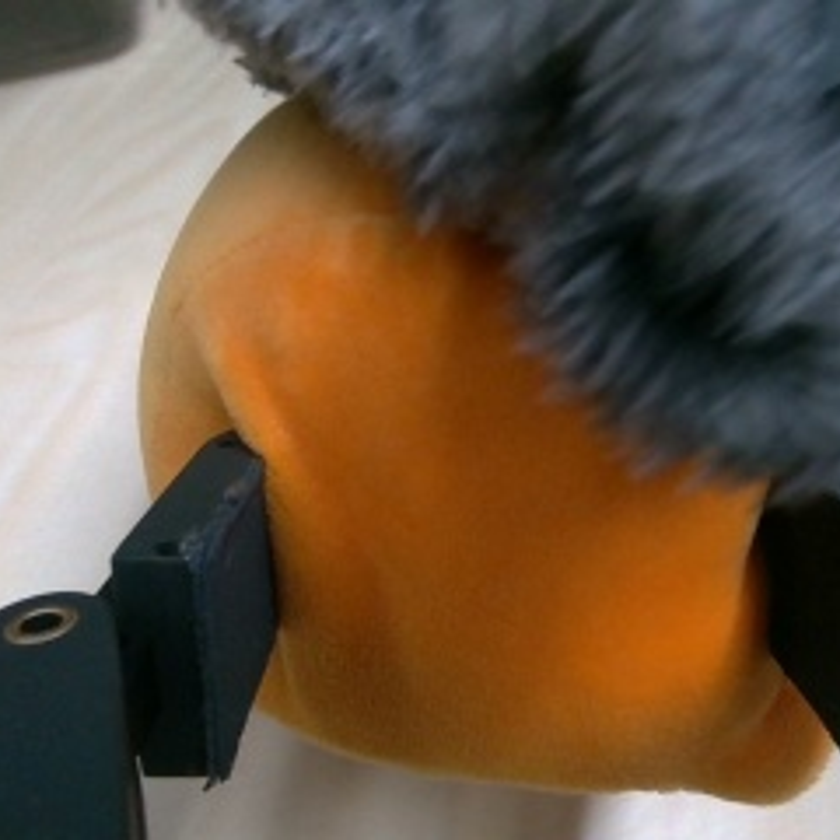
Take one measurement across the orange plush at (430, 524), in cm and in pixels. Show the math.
Actual size ≈ 9.2 cm
Opposite edges: (162, 288), (740, 796)
Apparent size = sqrt((740 - 162)^2 + (796 - 288)^2) = 770 px
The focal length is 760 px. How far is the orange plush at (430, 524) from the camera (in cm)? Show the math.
Distance = focal length * actual size / apparent size = 760 * 9.2 / 770 = 9.1 cm
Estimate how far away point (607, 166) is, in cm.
6.0
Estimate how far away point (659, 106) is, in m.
0.069
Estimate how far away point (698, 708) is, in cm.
8.4
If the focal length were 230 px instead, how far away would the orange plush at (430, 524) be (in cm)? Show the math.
Distance = focal length * actual size / apparent size = 230 * 9.2 / 770 = 2.7 cm
